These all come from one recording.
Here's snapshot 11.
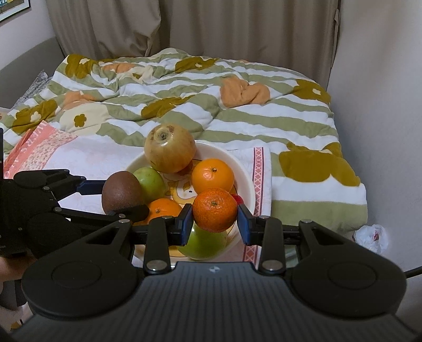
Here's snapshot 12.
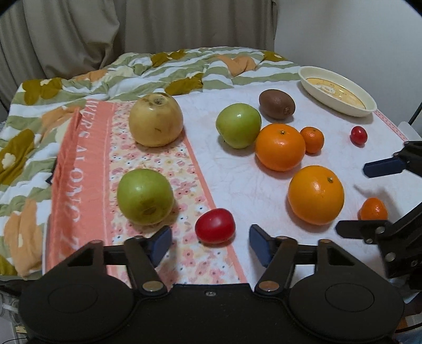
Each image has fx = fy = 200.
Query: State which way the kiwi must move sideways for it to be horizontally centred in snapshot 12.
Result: left
